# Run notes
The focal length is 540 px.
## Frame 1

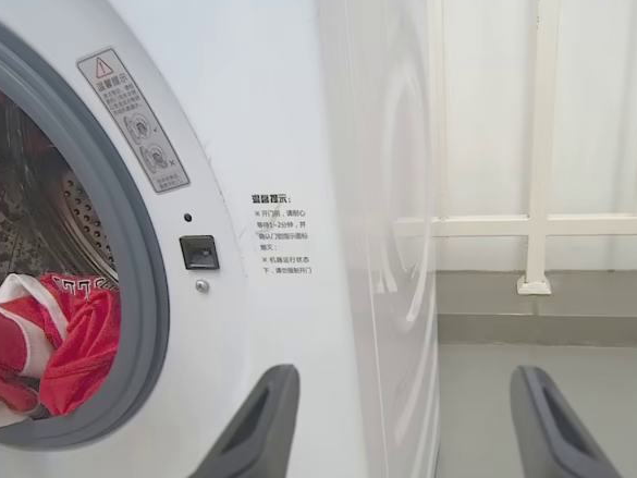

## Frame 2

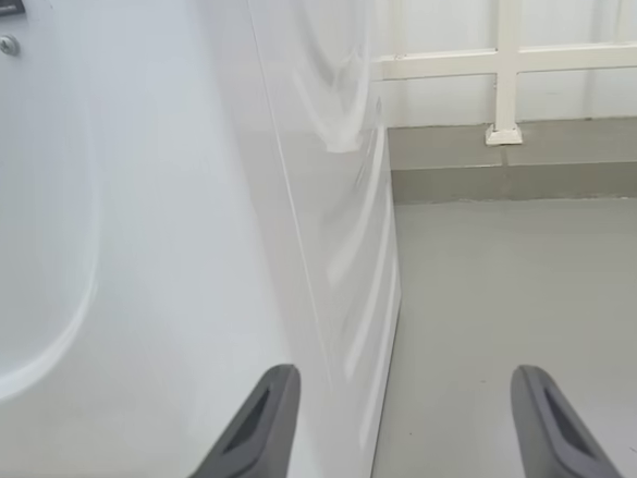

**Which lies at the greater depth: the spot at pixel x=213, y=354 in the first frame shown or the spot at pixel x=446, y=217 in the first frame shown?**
Between the spot at pixel x=446, y=217 in the first frame shown and the spot at pixel x=213, y=354 in the first frame shown, the one that lies farther from the camera is the spot at pixel x=446, y=217 in the first frame shown.

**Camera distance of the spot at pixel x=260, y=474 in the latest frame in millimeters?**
The range from the camera to the spot at pixel x=260, y=474 in the latest frame is 77 mm.

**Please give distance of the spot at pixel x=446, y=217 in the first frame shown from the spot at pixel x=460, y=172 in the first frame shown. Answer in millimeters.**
The spot at pixel x=446, y=217 in the first frame shown and the spot at pixel x=460, y=172 in the first frame shown sit about 102 mm from each other.

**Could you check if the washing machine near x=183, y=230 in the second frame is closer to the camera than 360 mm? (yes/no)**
yes

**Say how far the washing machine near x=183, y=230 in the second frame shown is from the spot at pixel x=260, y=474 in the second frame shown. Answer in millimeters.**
A string stretched from the washing machine near x=183, y=230 in the second frame shown to the spot at pixel x=260, y=474 in the second frame shown would measure 208 mm.

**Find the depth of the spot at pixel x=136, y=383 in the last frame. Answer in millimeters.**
The spot at pixel x=136, y=383 in the last frame sits 338 mm from the camera.

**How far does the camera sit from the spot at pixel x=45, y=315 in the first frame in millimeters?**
In camera coordinates, the spot at pixel x=45, y=315 in the first frame has a depth of 462 mm.

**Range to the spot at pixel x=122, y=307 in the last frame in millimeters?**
The spot at pixel x=122, y=307 in the last frame sits 308 mm from the camera.

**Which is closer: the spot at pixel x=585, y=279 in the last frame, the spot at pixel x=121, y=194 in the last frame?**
For the spot at pixel x=585, y=279 in the last frame versus the spot at pixel x=121, y=194 in the last frame, closer to the camera is the spot at pixel x=121, y=194 in the last frame.

